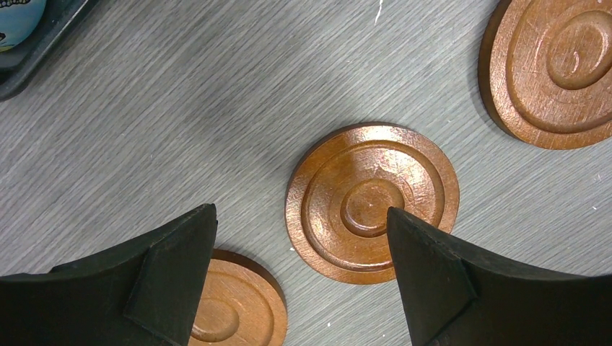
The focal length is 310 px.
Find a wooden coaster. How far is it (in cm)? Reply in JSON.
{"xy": [374, 169], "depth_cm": 18.7}
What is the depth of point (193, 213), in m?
0.130
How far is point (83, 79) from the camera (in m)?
0.169
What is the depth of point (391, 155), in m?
0.185
